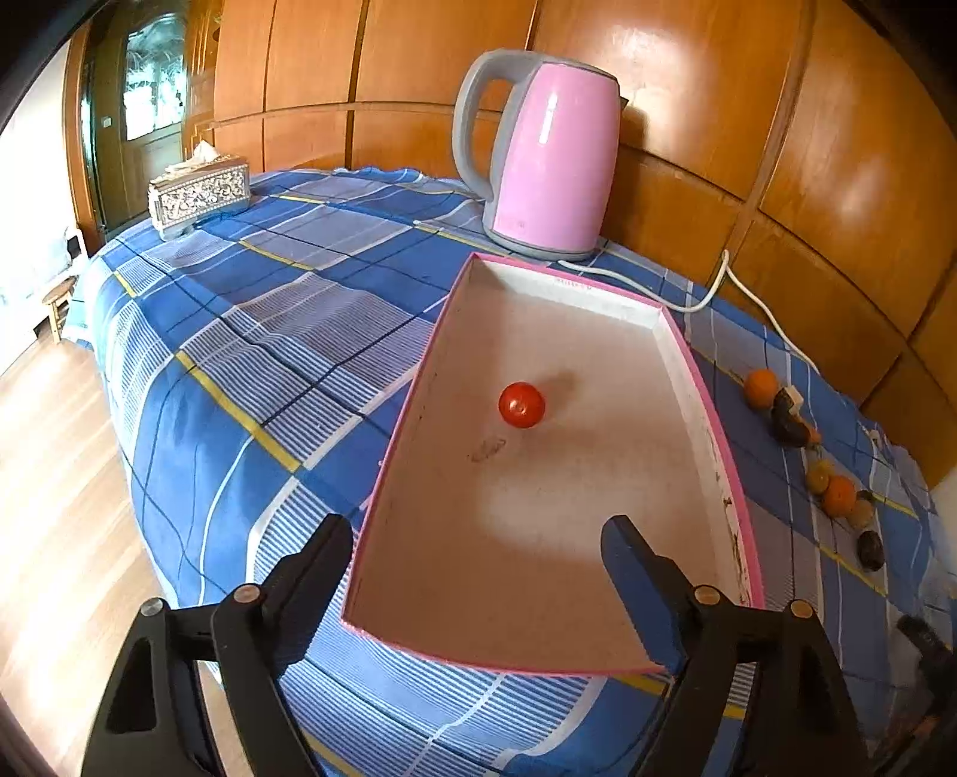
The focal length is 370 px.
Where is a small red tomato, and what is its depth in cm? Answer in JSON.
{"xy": [520, 403], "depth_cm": 19.5}
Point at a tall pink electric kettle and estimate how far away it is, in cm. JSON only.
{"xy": [556, 141], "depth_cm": 29.0}
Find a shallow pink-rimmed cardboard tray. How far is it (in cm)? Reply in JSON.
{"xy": [479, 568], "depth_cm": 15.2}
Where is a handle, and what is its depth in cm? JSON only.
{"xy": [463, 122], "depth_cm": 28.7}
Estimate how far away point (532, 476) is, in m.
0.189
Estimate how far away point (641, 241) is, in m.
0.477
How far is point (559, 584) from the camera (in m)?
0.151
